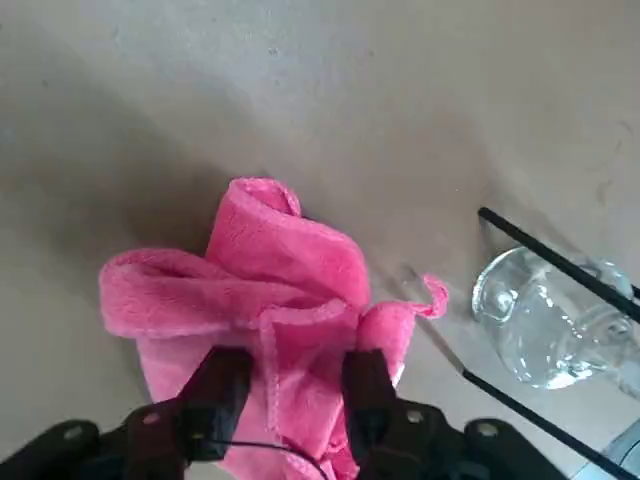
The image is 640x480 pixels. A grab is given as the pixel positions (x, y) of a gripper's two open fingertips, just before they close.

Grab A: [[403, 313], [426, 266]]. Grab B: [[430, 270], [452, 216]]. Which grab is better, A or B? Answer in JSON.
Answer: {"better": "A", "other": "misses"}

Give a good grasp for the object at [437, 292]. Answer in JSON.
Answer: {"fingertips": [[406, 315], [426, 265]]}

